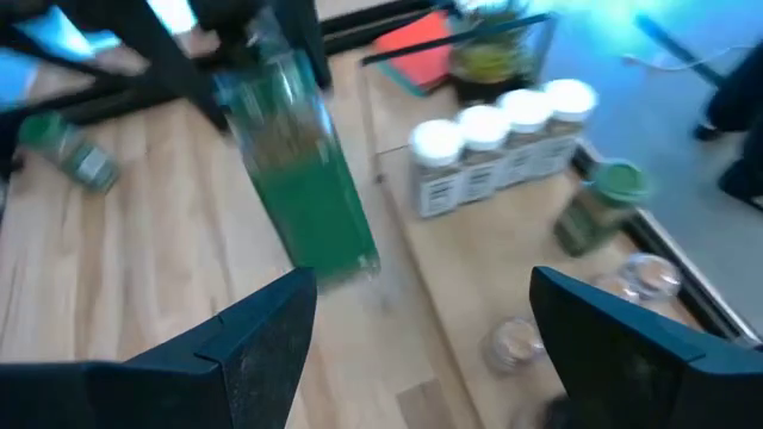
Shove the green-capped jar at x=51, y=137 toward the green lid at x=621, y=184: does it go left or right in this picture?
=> right
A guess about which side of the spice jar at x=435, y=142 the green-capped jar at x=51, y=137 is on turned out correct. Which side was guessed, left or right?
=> left
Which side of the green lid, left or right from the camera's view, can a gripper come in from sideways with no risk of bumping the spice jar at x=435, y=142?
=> right
